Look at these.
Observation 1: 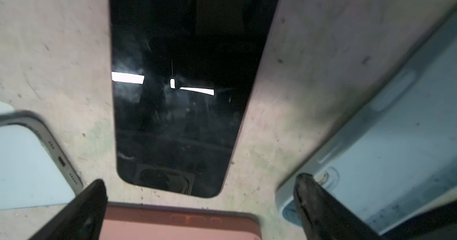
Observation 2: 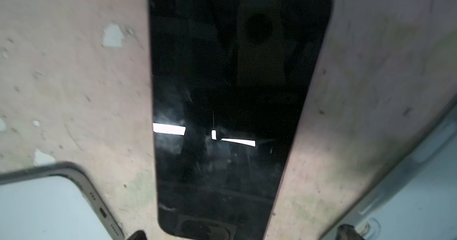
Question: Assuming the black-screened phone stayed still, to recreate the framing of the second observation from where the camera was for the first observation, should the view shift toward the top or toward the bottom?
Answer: Toward the top

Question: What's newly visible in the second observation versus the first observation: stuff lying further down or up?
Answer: Up

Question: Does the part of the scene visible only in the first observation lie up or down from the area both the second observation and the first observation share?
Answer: Down

